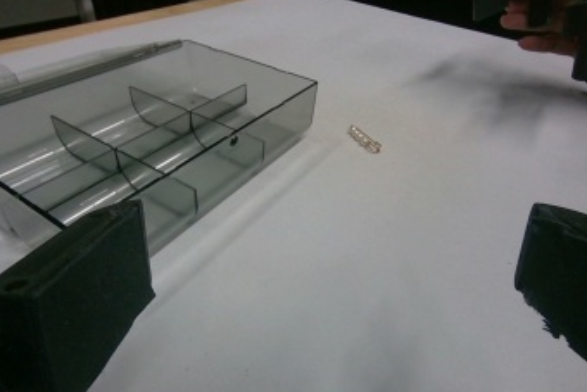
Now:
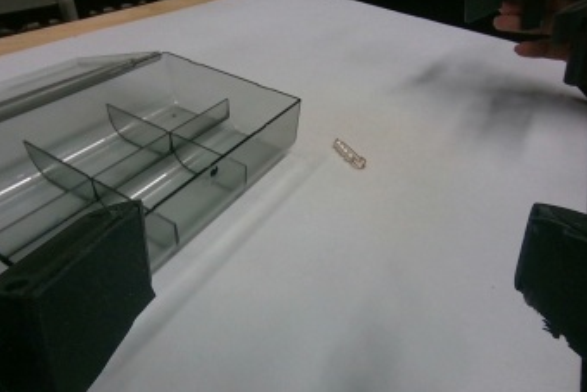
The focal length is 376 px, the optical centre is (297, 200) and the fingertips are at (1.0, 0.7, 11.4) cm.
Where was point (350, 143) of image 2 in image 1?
[365, 130]
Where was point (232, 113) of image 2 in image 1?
[249, 98]
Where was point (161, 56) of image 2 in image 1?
[182, 43]
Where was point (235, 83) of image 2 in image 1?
[253, 68]
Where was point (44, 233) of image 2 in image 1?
[69, 199]
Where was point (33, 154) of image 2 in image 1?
[59, 129]
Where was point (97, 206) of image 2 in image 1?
[119, 178]
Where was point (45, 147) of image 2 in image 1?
[71, 124]
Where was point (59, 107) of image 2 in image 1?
[85, 87]
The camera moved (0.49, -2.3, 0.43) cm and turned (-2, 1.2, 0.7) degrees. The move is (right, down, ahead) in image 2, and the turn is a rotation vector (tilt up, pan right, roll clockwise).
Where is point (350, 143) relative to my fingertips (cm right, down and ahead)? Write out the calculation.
Match in image 1: (365, 130)
Lens distortion: small
Without the rotation = (365, 130) rotated by (2, -1.2, -0.7) degrees = (356, 116)
Parallax in y = 116 - 143 = -27 px
Pixels from centre = 116 - 200 = -84 px
Depth = (focal length * move down - pixels from centre * move ahead) / parallax = (376 * (-2.3) - (-84) * 0.43) / (-27) = (-864.8 - (-36.12)) / (-27) = -828.68 / (-27) = 30.7 cm
Right of the camera = (x - centre x) * depth / focal length = (350 - 297) * 30.7 / 376 = 4.3 cm
Down from the camera = (y - centre y) * depth / focal length = (143 - 200) * 30.7 / 376 = -4.7 cm
Offset = (right, down, depth) - fingertips = (4.3, -4.7, 30.7) - (1.0, 0.7, 11.4) = (3.3, -5.4, 19.3) cm
Would the fingertips close on that exact spot? no
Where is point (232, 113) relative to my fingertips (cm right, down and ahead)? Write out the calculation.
Match in image 1: (249, 98)
Lens distortion: small
Without the rotation = (249, 98) rotated by (2, -1.2, -0.7) degrees = (239, 84)
Parallax in y = 84 - 113 = -29 px
Pixels from centre = 84 - 200 = -116 px
Depth = (focal length * move down - pixels from centre * move ahead) / parallax = (376 * (-2.3) - (-116) * 0.43) / (-29) = (-864.8 - (-49.88)) / (-29) = -814.92 / (-29) = 28.1 cm
Right of the camera = (x - centre x) * depth / focal length = (232 - 297) * 28.1 / 376 = -4.9 cm
Down from the camera = (y - centre y) * depth / focal length = (113 - 200) * 28.1 / 376 = -6.5 cm
Offset = (right, down, depth) - fingertips = (-4.9, -6.5, 28.1) - (1.0, 0.7, 11.4) = (-5.9, -7.2, 16.7) cm
Would the fingertips close on that exact spot? no
